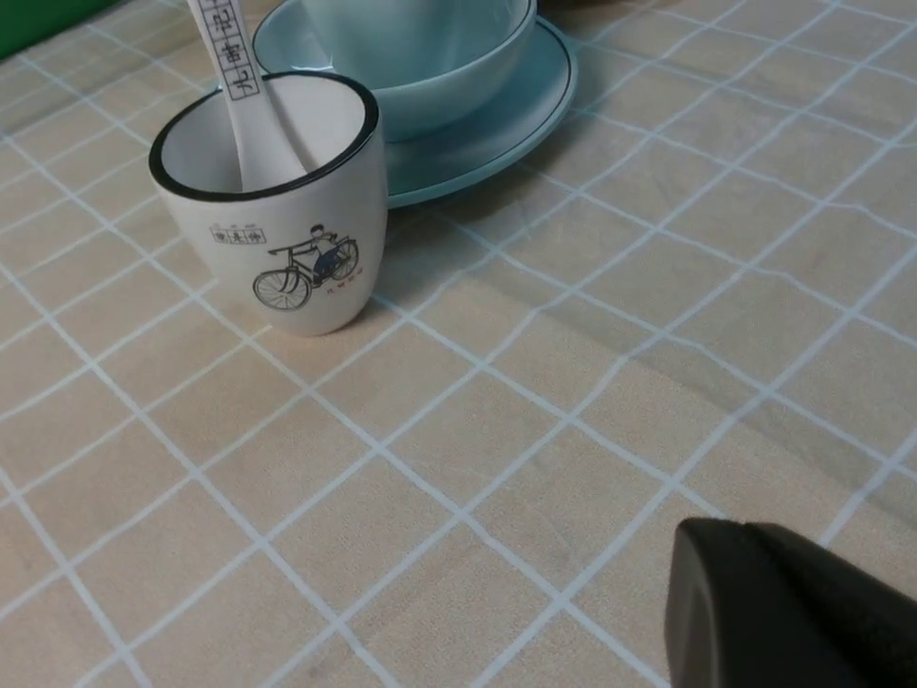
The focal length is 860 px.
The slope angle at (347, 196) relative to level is 85°.
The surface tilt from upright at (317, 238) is 7°.
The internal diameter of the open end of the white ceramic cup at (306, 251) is 6.9 centimeters.
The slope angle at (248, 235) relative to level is 85°.
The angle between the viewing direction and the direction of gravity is 45°.
